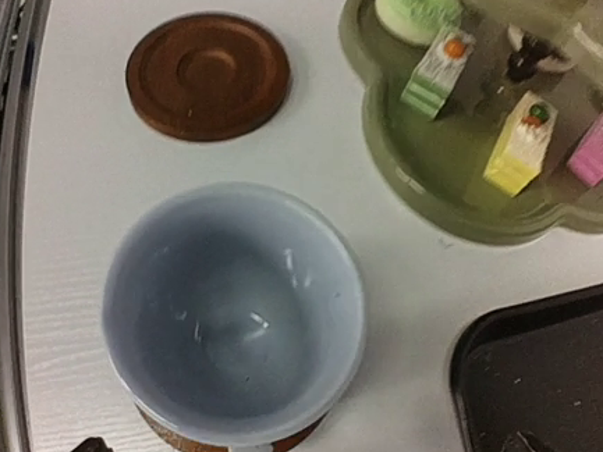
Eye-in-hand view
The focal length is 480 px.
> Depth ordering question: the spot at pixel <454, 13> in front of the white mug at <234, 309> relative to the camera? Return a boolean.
False
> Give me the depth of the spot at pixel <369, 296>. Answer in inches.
10.3 in.
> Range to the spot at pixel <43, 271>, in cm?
Maybe 24.3 cm.
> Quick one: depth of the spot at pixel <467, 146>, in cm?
Depth: 30.9 cm.
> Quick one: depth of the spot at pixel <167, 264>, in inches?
The depth is 6.5 in.
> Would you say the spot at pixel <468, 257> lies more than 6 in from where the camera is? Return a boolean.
True
